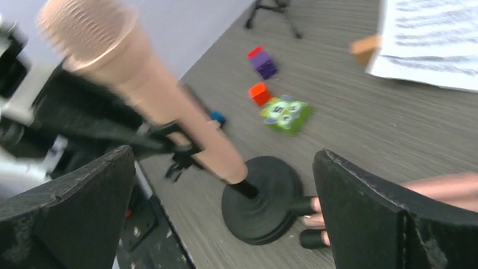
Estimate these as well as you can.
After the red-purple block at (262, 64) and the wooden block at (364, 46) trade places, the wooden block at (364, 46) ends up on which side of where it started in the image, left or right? Left
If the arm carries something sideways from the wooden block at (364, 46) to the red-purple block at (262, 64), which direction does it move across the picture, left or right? Left
